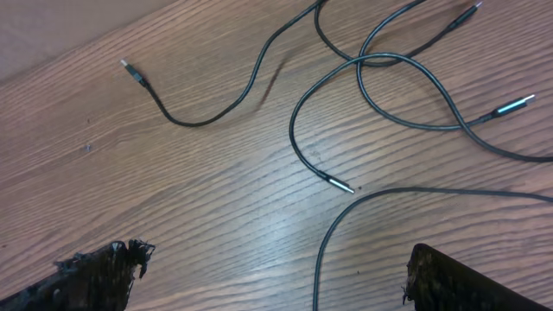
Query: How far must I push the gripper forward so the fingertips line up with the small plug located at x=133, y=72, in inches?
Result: I'd say 12 in.
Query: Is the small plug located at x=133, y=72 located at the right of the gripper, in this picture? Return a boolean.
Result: false
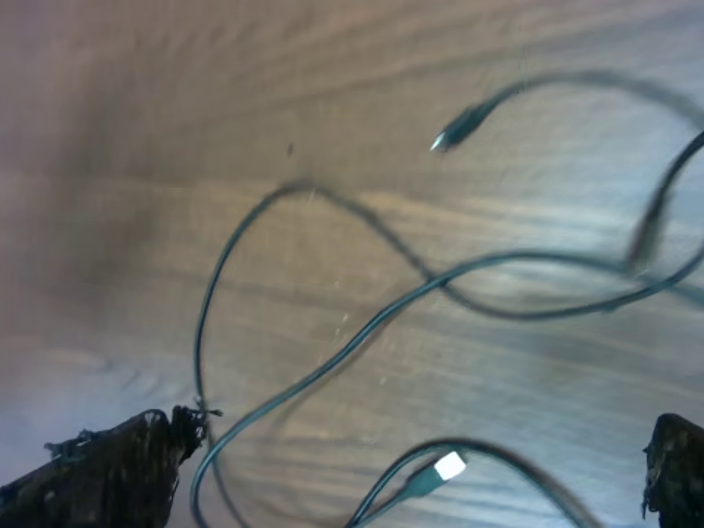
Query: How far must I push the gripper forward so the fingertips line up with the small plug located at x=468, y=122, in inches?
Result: I'd say 9 in.
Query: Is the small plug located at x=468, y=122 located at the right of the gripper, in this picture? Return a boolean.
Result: true
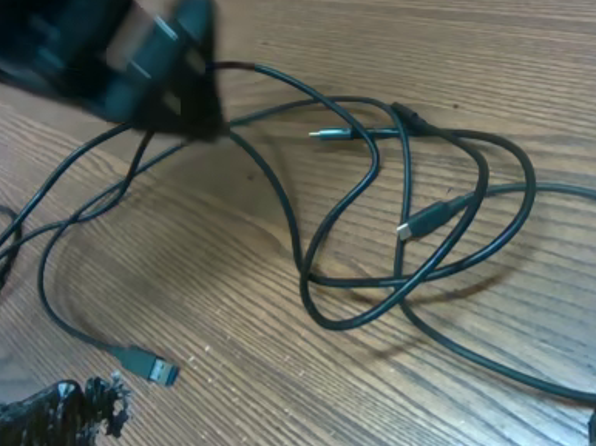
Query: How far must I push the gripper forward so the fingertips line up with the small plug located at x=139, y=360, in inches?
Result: I'd say 7 in.
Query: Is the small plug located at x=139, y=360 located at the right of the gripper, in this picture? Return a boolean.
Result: false
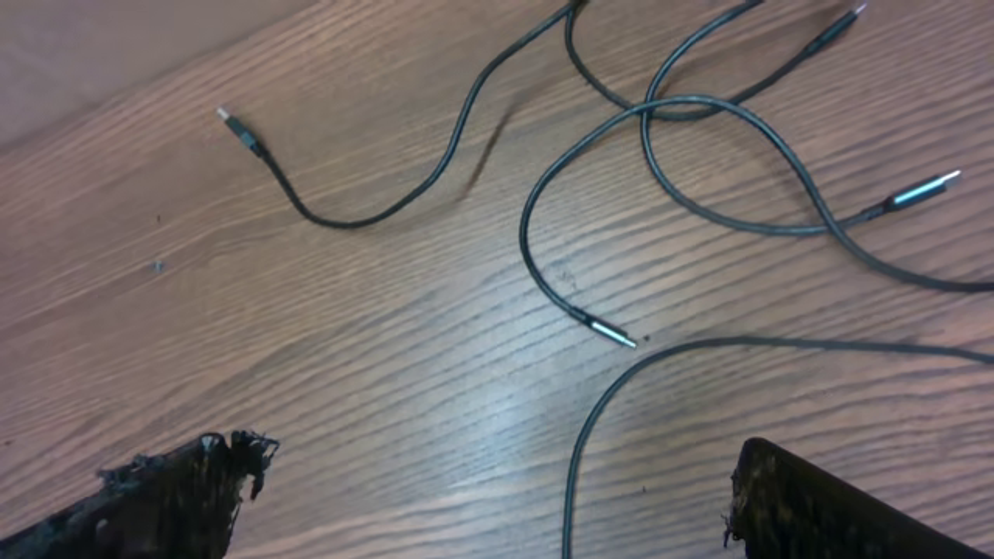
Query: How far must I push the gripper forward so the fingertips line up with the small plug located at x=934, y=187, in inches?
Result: I'd say 8 in.
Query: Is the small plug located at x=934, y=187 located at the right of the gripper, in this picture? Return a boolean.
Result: true
